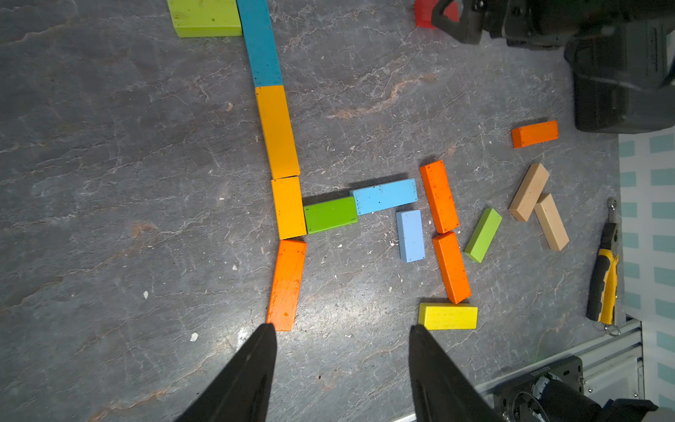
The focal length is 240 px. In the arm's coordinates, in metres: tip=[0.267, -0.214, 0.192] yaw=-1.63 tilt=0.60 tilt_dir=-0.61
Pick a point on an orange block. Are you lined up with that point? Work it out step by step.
Orange block: pixel (291, 248)
Spot straight below the gripper: (288, 260)
Gap right in the picture ~ 0.003 m
Gap up in the picture ~ 0.011 m
Picture right, in the arm's axes = (cos(yaw), sin(yaw)) = (cos(-1.63), sin(-1.63)) = (-0.059, -0.998)
Picture up, in the arm's axes = (-sin(yaw), cos(yaw)) = (0.998, -0.059)
Move = gap right * picture right + gap up * picture up = 0.003 * (-0.059, -0.998) + 0.011 * (0.998, -0.059) = (0.011, -0.004) m
Goal = tip + move = (0.267, -0.214) + (0.011, -0.004) = (0.278, -0.218) m
Distance to move = sqrt(0.011**2 + (-0.004)**2) = 0.012 m
Lined up (within 0.02 m)? 0.012 < 0.02, so yes
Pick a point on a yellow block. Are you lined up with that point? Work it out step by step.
Yellow block: pixel (270, 95)
Spot straight below the gripper: (288, 260)
Gap right in the picture ~ -0.019 m
Gap up in the picture ~ 0.161 m
Picture right, in the arm's axes = (cos(yaw), sin(yaw)) = (cos(-1.63), sin(-1.63)) = (-0.059, -0.998)
Picture up, in the arm's axes = (-sin(yaw), cos(yaw)) = (0.998, -0.059)
Move = gap right * picture right + gap up * picture up = -0.019 * (-0.059, -0.998) + 0.161 * (0.998, -0.059) = (0.162, 0.009) m
Goal = tip + move = (0.267, -0.214) + (0.162, 0.009) = (0.429, -0.205) m
Distance to move = sqrt(0.162**2 + 0.009**2) = 0.162 m
Lined up (within 0.02 m)? 0.162 >= 0.02, so no
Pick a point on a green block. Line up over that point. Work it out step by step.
Green block: pixel (331, 214)
Spot straight below the gripper: (288, 260)
Gap right in the picture ~ 0.047 m
Gap up in the picture ~ 0.045 m
Picture right, in the arm's axes = (cos(yaw), sin(yaw)) = (cos(-1.63), sin(-1.63)) = (-0.059, -0.998)
Picture up, in the arm's axes = (-sin(yaw), cos(yaw)) = (0.998, -0.059)
Move = gap right * picture right + gap up * picture up = 0.047 * (-0.059, -0.998) + 0.045 * (0.998, -0.059) = (0.042, -0.050) m
Goal = tip + move = (0.267, -0.214) + (0.042, -0.050) = (0.309, -0.264) m
Distance to move = sqrt(0.042**2 + (-0.050)**2) = 0.065 m
Lined up before moving (within 0.02 m)? 0.065 >= 0.02, so no
